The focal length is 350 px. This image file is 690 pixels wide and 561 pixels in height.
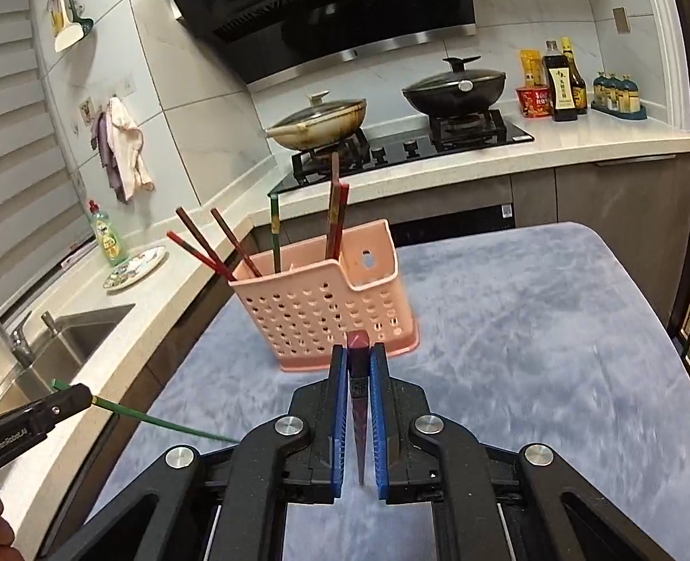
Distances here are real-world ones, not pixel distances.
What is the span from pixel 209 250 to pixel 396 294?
208mm

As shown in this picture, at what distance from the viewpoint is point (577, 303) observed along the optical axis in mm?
365

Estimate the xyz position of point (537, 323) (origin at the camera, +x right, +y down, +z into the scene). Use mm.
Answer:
(223, 51, 368)

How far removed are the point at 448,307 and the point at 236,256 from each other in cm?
57.2

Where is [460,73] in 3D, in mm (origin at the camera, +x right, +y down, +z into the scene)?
(322, -583, 837)

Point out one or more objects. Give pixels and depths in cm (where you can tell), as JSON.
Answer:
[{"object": "dark red chopstick", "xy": [359, 400]}, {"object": "green chopstick", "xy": [157, 423]}, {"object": "pink perforated utensil holder", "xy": [323, 311], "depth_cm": 38.5}]

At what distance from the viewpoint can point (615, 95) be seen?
2.591 ft

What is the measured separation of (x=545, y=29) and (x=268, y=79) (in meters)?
1.088

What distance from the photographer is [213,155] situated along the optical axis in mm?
1017

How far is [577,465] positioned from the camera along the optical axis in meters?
0.216

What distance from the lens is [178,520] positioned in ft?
0.167

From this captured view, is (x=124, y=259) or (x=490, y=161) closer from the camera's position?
(x=490, y=161)

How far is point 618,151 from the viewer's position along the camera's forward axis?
24.81 inches

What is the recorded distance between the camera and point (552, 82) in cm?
82.3

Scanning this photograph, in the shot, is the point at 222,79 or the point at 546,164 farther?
the point at 222,79

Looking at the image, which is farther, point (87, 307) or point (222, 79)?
point (222, 79)

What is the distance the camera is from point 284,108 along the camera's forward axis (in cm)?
129.4

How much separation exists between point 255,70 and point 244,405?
120.1cm
